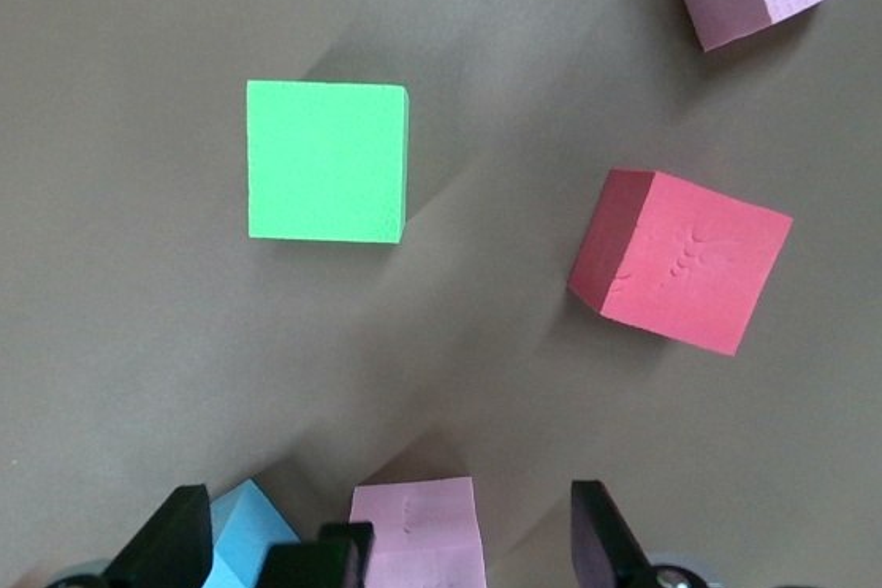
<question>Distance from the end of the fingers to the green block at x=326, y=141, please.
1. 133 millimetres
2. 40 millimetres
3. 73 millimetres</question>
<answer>1</answer>
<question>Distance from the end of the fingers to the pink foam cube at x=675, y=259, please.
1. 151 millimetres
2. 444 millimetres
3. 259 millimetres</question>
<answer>1</answer>
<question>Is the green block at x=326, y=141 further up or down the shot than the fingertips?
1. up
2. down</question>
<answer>1</answer>
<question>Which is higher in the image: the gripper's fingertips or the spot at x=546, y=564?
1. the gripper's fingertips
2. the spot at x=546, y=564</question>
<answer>1</answer>
